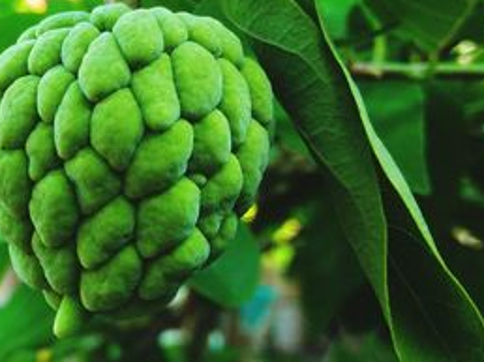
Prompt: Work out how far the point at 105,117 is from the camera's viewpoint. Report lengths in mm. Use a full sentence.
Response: The distance between the lens and the point at 105,117 is 314 millimeters.

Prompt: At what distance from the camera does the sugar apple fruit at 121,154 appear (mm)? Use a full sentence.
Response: The camera sees the sugar apple fruit at 121,154 at a depth of 312 millimeters.

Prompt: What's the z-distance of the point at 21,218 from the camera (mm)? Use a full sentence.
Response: The z-distance from the camera to the point at 21,218 is 329 millimeters.

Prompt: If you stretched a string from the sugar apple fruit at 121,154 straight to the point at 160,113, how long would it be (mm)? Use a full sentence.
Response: The point at 160,113 lies at a distance from the sugar apple fruit at 121,154 of about 13 millimeters.

